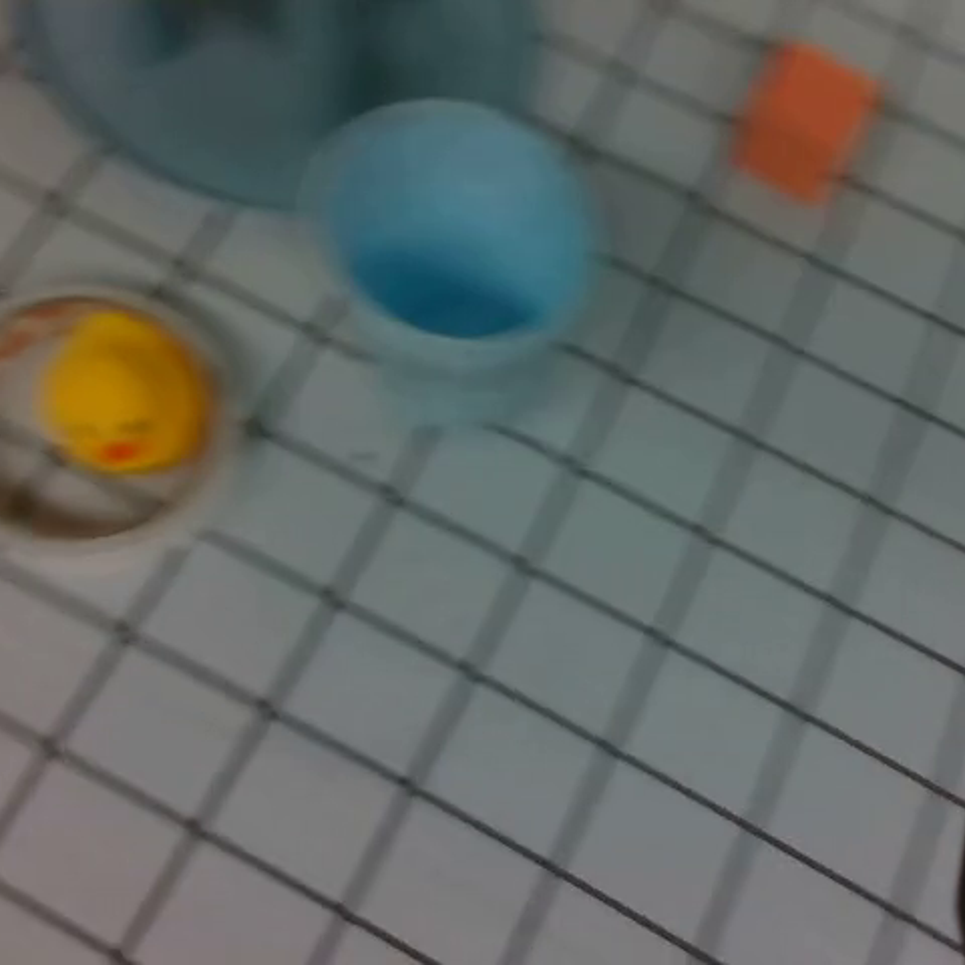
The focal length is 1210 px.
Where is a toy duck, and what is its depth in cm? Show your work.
Position in the image: (125, 403)
Edges: (91, 466), (165, 333)
Apparent size = √((165 - 91)² + (466 - 333)²) = 152 px
True size ≈ 4.6 cm
Depth = focal length · true size / apparent size = 1210 · 4.6 / 152 = 36.6 cm
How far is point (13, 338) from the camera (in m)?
0.366
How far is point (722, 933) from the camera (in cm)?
32.6
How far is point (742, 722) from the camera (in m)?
0.346
